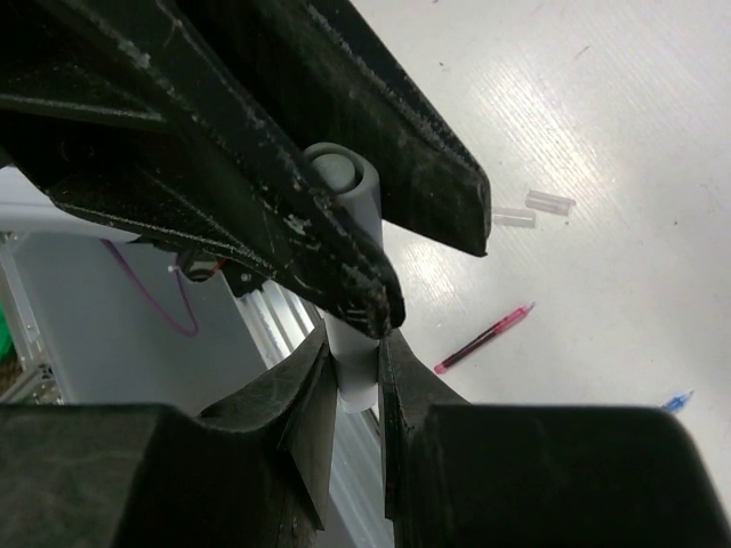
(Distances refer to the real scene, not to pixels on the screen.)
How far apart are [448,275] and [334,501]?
11.77 inches

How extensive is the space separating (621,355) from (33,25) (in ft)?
1.466

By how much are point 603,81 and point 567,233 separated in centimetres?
14.3

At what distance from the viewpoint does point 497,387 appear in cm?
44.9

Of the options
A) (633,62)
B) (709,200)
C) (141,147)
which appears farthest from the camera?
(633,62)

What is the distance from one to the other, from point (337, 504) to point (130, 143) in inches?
20.90

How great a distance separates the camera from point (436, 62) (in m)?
0.478

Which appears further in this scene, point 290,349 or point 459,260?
point 290,349

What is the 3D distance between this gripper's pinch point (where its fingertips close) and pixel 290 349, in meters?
0.422

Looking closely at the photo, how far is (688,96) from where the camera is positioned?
38.1cm

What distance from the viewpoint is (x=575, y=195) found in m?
0.419

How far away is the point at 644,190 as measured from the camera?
0.395 metres

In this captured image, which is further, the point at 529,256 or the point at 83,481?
the point at 529,256

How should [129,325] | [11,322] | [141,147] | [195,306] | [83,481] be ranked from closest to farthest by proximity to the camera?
[83,481]
[141,147]
[195,306]
[129,325]
[11,322]

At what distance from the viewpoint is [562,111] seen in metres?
0.424

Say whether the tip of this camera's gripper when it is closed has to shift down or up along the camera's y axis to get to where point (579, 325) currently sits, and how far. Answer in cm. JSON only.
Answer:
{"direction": "down", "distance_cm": 3.2}

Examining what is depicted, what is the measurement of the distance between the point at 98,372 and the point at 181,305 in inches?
8.62

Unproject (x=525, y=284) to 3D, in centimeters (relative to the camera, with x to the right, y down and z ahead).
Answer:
(14.9, 1.3, 43.8)

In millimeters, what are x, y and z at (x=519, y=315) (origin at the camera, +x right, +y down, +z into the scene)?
(142, 43, 438)

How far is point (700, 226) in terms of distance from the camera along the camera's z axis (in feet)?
1.237

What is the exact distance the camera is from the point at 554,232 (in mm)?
426

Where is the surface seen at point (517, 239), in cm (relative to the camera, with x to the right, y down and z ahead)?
(14.2, -3.2, 44.1)

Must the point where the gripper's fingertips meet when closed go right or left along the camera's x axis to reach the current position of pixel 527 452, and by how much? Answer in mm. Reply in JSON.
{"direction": "right", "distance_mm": 16}

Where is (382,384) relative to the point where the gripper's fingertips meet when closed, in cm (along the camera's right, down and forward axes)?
(0.7, 0.5, -5.6)

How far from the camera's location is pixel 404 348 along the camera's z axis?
11.1 centimetres

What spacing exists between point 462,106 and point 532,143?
84 millimetres

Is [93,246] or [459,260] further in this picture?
[93,246]
